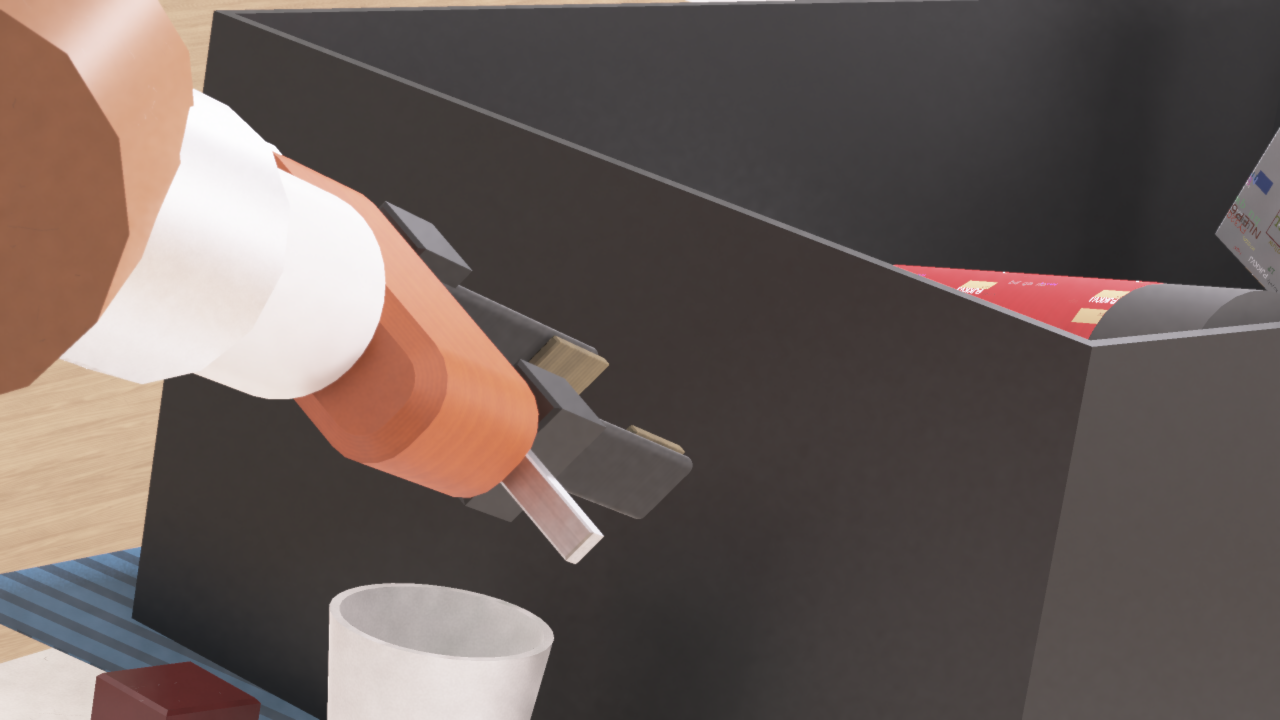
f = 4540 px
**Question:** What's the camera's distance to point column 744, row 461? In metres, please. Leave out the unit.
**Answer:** 1.38

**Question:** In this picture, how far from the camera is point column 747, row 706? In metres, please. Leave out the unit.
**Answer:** 1.38

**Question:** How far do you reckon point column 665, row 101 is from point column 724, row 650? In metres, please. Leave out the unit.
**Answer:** 0.37

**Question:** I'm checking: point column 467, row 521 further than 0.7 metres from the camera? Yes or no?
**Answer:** yes

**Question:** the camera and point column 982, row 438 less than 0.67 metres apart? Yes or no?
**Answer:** no

